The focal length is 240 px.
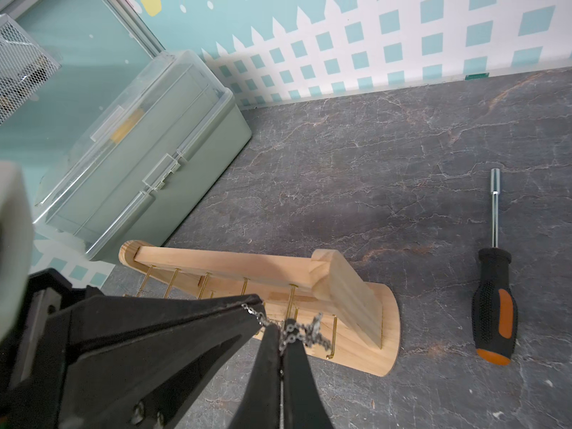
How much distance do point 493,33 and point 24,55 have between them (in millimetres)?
755

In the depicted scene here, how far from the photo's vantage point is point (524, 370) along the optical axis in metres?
0.219

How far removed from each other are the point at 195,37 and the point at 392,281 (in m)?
0.678

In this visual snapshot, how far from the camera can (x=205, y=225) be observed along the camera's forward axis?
0.511m

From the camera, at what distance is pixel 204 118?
477 mm

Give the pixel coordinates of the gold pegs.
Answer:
(291, 300)

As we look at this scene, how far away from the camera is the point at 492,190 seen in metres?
0.291

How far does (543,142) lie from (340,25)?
350mm

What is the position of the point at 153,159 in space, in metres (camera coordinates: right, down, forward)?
(-0.263, -0.102, 0.466)

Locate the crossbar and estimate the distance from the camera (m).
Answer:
(223, 262), 0.185 m

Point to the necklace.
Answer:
(307,327)

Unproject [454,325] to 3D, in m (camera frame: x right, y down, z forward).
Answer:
(0.172, 0.106, 0.254)

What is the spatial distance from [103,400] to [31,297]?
0.061m

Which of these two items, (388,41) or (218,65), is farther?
(218,65)

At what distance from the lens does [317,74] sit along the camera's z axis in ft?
1.756

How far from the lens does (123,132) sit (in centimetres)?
42.4

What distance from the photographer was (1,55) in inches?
14.41

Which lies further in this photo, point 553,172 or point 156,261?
point 553,172

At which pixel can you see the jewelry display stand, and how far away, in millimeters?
[349,294], 169 millimeters

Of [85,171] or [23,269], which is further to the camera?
[85,171]

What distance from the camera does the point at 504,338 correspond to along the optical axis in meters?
0.213
